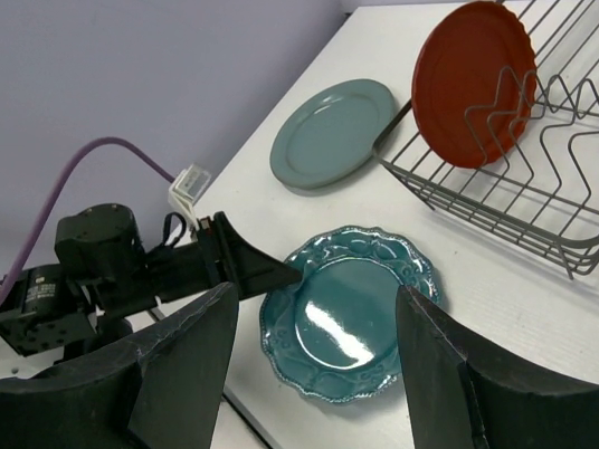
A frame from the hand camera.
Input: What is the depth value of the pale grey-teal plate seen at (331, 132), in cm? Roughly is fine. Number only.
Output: 70
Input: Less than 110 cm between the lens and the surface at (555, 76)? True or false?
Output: true
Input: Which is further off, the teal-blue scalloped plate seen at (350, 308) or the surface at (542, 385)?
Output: teal-blue scalloped plate seen at (350, 308)
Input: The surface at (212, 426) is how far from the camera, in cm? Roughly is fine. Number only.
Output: 12
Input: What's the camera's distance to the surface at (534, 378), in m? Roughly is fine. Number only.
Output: 0.07
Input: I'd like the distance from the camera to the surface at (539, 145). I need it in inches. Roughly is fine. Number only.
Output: 19
